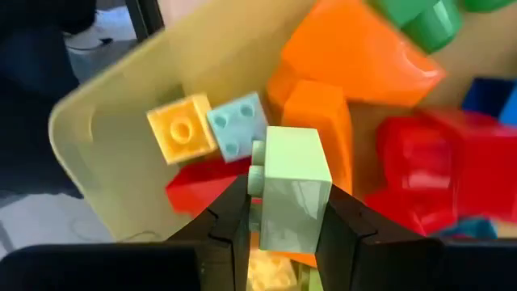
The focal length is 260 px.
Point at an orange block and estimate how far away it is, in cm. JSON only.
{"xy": [178, 121], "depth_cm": 15.0}
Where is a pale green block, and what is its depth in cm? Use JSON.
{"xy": [296, 172], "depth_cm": 7.6}
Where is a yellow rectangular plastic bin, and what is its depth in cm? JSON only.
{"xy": [212, 56], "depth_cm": 16.0}
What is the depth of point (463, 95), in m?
0.141
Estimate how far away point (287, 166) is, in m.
0.078
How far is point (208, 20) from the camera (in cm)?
15.5
